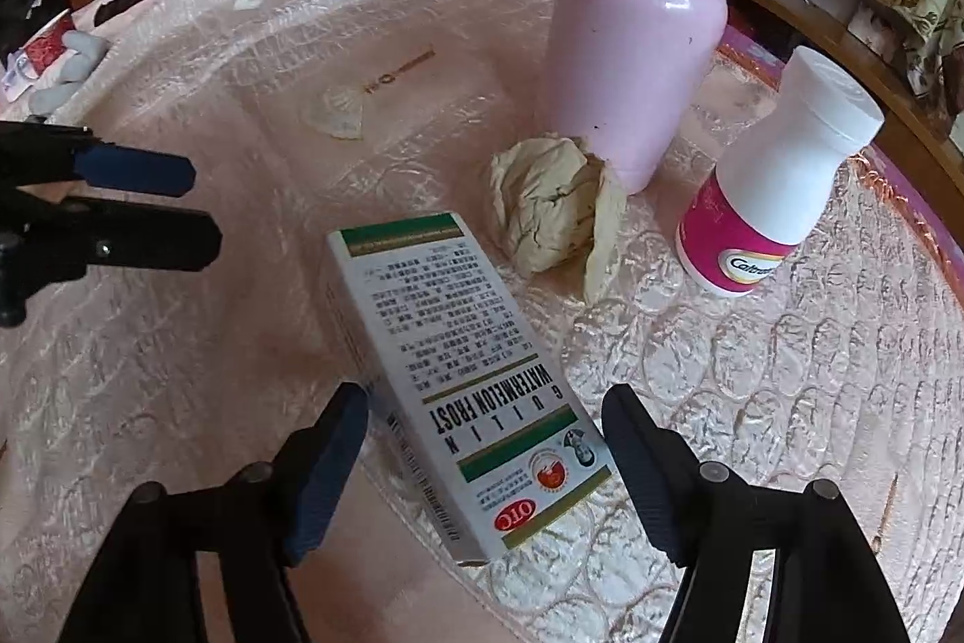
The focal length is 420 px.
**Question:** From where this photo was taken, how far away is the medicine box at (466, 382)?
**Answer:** 11 cm.

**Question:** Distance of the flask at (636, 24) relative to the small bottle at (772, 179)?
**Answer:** 7 cm.

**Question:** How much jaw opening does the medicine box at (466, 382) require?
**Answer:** 5 cm.

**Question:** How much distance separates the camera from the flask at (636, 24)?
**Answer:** 12 cm.

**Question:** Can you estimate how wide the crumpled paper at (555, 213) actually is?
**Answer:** 5 cm.

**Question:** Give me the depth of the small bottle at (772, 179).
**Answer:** 12 cm.

